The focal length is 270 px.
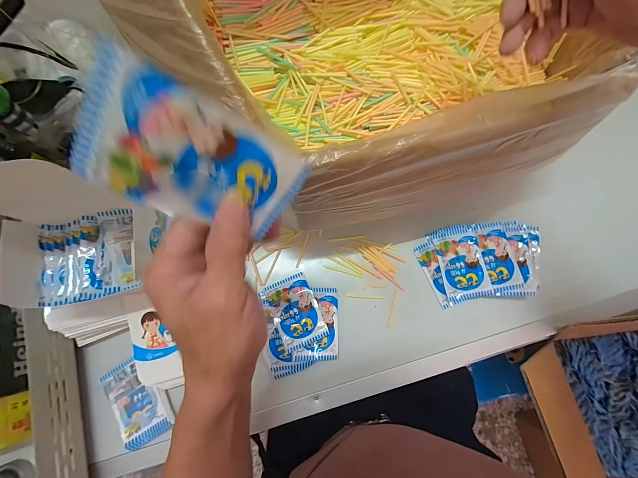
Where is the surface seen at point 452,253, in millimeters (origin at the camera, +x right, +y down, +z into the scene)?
(206, 22, 415)

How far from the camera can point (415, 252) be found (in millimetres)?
439

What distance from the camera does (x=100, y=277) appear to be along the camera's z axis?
32.1 cm

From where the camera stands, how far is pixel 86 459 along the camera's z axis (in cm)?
34.9

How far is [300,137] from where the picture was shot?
34.0cm

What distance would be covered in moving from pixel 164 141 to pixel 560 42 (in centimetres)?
45.8

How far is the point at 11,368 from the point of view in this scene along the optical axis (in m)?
0.339

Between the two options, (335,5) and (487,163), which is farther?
(335,5)

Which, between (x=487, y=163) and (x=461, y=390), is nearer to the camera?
(x=487, y=163)

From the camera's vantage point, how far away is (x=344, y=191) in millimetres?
280

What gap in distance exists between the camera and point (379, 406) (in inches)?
17.16

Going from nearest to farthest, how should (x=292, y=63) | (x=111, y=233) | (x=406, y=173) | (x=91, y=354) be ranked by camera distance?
(x=406, y=173) < (x=111, y=233) < (x=292, y=63) < (x=91, y=354)

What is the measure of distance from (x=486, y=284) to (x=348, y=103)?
32.8 cm

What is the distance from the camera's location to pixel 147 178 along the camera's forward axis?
0.451 ft

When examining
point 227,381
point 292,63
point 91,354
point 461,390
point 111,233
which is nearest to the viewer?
point 227,381

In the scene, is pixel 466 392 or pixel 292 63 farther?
pixel 466 392

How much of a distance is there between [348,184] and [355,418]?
377 mm

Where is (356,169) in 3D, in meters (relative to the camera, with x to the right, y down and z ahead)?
(0.035, -0.065, 0.250)

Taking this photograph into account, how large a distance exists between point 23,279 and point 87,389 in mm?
183

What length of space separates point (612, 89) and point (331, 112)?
277mm

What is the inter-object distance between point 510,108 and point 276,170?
23.3 centimetres

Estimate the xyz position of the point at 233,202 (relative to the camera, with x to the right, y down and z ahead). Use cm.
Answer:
(-5.0, -2.1, 15.8)

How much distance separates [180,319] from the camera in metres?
0.158
